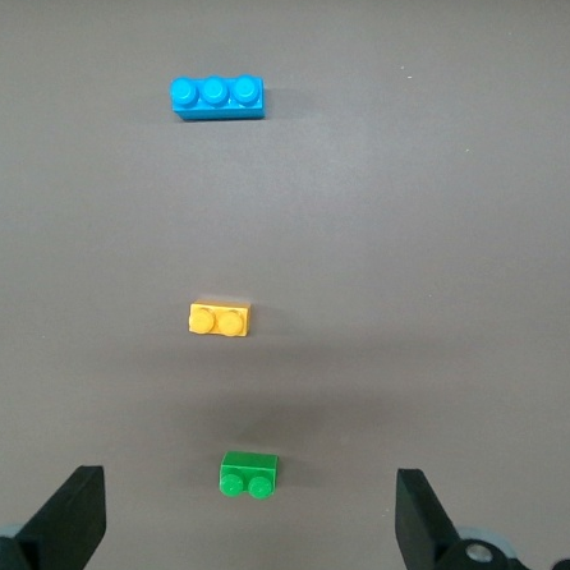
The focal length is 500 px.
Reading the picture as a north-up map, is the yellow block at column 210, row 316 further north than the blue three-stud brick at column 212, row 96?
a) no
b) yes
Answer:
a
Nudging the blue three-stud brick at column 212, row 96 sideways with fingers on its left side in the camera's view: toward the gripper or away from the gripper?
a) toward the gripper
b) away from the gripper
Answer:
a
